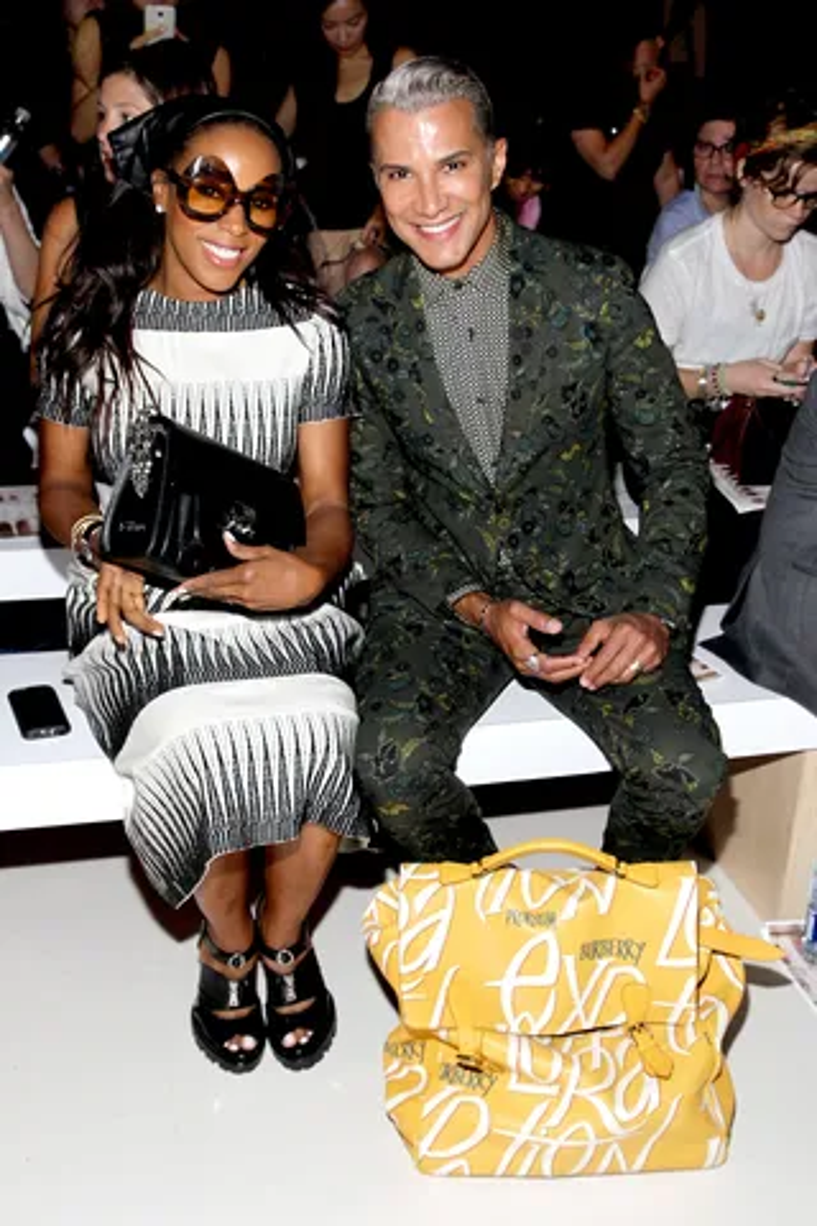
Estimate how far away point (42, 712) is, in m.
2.449
